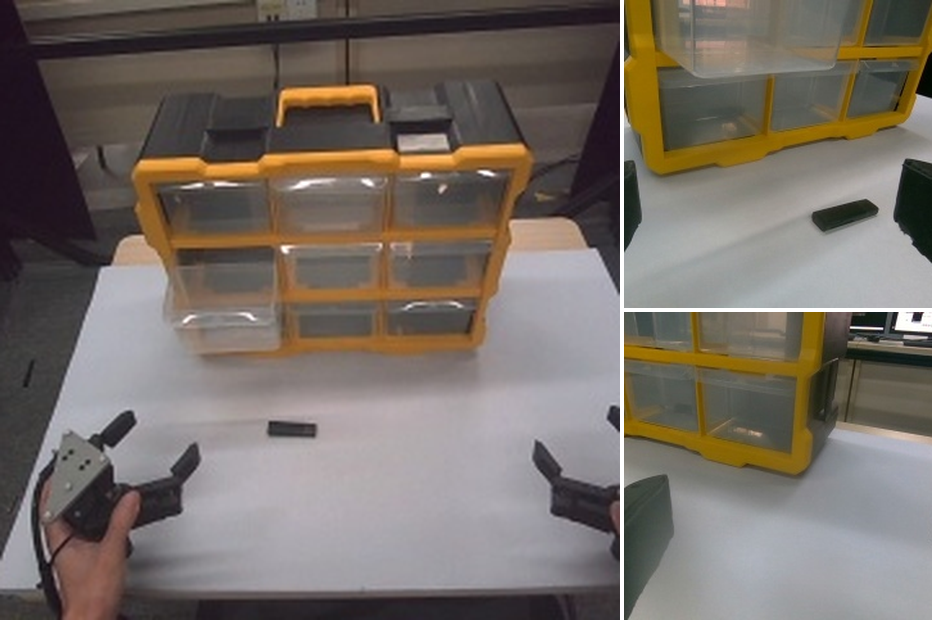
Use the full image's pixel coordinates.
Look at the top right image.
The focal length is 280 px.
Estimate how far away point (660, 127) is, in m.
0.25
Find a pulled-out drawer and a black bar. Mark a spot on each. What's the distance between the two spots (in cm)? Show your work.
Pulled-out drawer: pixel (750, 38), depth: about 17.9 cm
Black bar: pixel (844, 214), depth: about 23.8 cm
Offset across the image: about 15.0 cm
Depth offset = 23.8 - 17.9 = 5.9 cm
Distance = sqrt(offset across the image^2 + depth offset^2) = sqrt(15.0^2 + 5.9^2) = 16.1 cm
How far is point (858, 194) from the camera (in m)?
0.28
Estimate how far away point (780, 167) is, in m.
0.31
